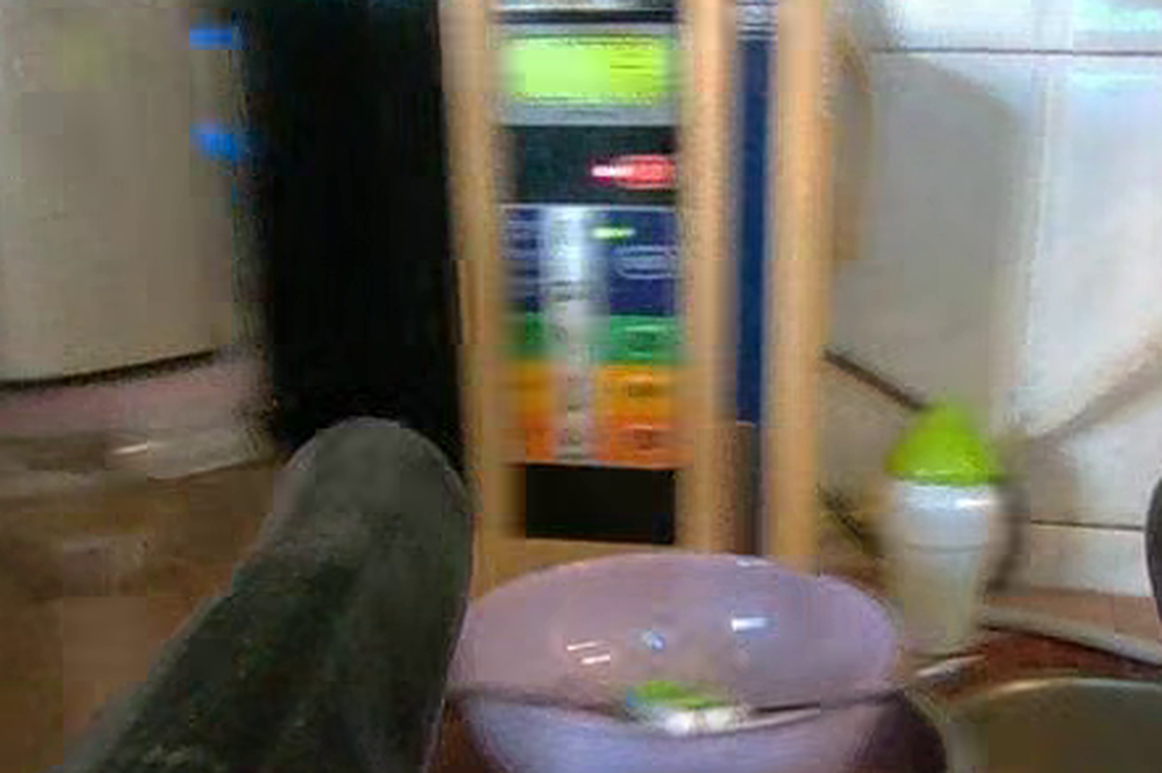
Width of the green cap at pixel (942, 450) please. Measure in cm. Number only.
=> 4.0
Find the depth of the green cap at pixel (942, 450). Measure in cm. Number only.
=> 46.0
